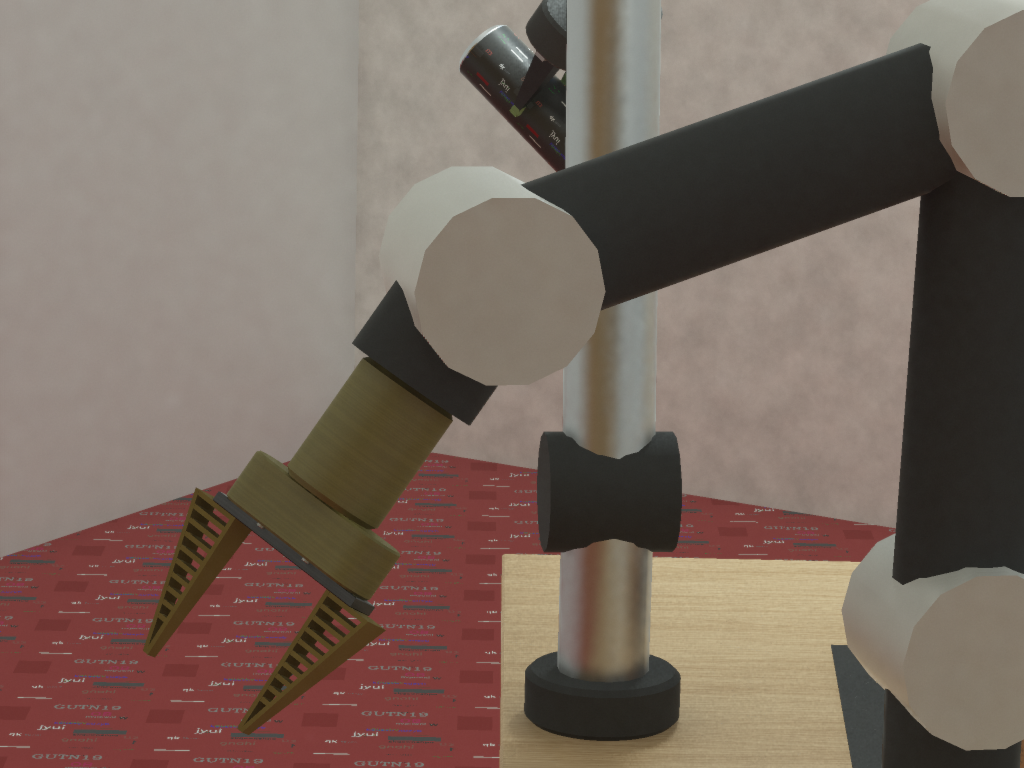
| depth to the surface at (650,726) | 2.18m |
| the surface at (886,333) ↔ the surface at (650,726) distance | 2.99m |
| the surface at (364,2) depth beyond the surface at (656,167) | 3.84m |
